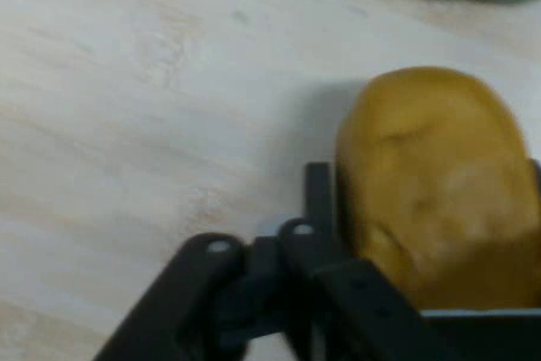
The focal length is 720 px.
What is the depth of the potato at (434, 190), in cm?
16.4
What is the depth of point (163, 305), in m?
0.120
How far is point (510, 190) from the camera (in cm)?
16.1
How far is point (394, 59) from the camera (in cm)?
22.2
